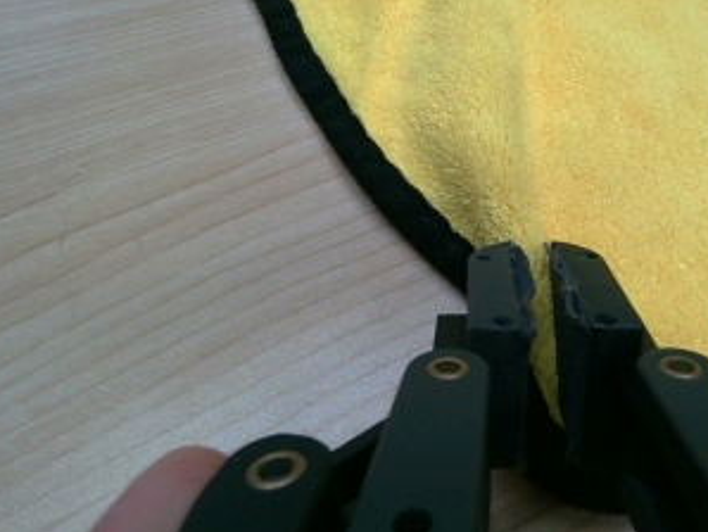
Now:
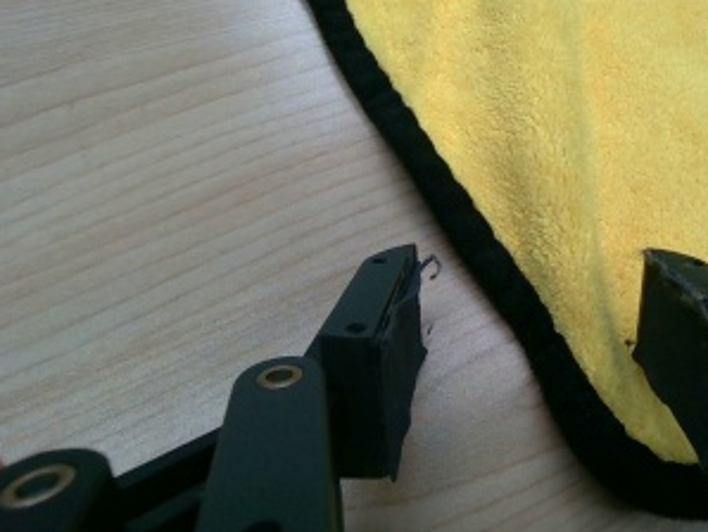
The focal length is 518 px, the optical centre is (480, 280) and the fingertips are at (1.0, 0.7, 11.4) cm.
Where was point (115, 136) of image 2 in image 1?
[106, 278]
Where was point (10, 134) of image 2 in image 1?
out of view
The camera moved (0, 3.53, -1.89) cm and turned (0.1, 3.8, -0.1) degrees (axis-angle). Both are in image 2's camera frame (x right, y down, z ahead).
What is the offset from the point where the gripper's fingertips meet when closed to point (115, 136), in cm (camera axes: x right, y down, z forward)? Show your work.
Same point in image 1: (106, 278)
Lens distortion: small
With the camera's turn undone = (106, 278) rotated by (-0.1, -3.8, 0.1) degrees = (51, 278)
Disparity in y = 278 - 136 = 142 px
Pixels from centre = 278 - 280 = -2 px
Depth = (focal length * move down - pixels from centre * move ahead) / disparity = (518 * 3.53 - (-2) * (-1.89)) / 142 = (1828.54 - 3.78) / 142 = 1824.76 / 142 = 12.9 cm
Right of the camera = (x - centre x) * depth / focal length = (115 - 480) * 12.9 / 518 = -9.1 cm
Down from the camera = (y - centre y) * depth / focal length = (136 - 280) * 12.9 / 518 = -3.6 cm
From the fingertips = (right, down, depth) - fingertips = (-9.1, -3.6, 12.9) - (1.0, 0.7, 11.4) = (-10.1, -4.3, 1.5) cm
Is that point where the fingertips would close? no
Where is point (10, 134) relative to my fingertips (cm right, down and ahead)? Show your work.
Same point in image 1: out of view, so can't triangulate
Depth ~ 12.4 cm
Right of the camera ~ -11.4 cm
Down from the camera ~ -3.6 cm
From the fingertips = (right, down, depth) - fingertips = (-11.4, -3.6, 12.4) - (1.0, 0.7, 11.4) = (-12.4, -4.3, 1.0) cm
Is that point where the fingertips would close? no
